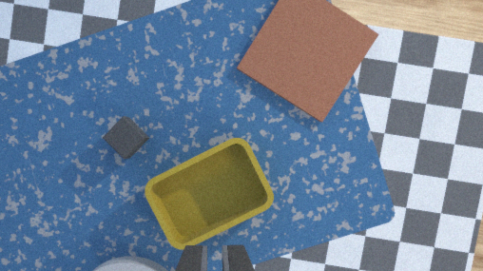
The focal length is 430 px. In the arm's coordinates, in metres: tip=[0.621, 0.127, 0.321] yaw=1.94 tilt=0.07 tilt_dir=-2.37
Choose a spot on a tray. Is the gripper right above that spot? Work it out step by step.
Tray: at (209, 193)
Spot straight below the gripper: (221, 186)
Error right in the image ≈ -0.012 m
Error up in the image ≈ -0.007 m
Image right, in the arm's axes = (cos(yaw), sin(yaw)) = (cos(1.94), sin(1.94)) = (-0.361, 0.933)
Image up, in the arm's axes = (-sin(yaw), cos(yaw)) = (-0.933, -0.361)
Move = error right × image right + error up × image up = -0.012 × (-0.361, 0.933) + (-0.007) × (-0.933, -0.361) = (0.011, -0.009) m
Goal = tip + move = (0.621, 0.127) + (0.011, -0.009) = (0.632, 0.118) m
Distance to move = √(0.011² + (-0.009)²) = 0.014 m
Lined up (within 0.02 m)? 0.014 < 0.02, so yes
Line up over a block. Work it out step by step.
Block: at (125, 137)
Spot straight below the gripper: (221, 186)
Error right in the image ≈ -0.089 m
Error up in the image ≈ 0.050 m
Image right, in the arm's axes = (cos(yaw), sin(yaw)) = (cos(1.94), sin(1.94)) = (-0.361, 0.933)
Image up, in the arm's axes = (-sin(yaw), cos(yaw)) = (-0.933, -0.361)
Move = error right × image right + error up × image up = -0.089 × (-0.361, 0.933) + 0.050 × (-0.933, -0.361) = (-0.015, -0.101) m
Goal = tip + move = (0.621, 0.127) + (-0.015, -0.101) = (0.606, 0.026) m
Distance to move = √((-0.015)² + (-0.101)²) = 0.102 m
Lined up already (within 0.02 m)? 0.102 ≥ 0.02, so no
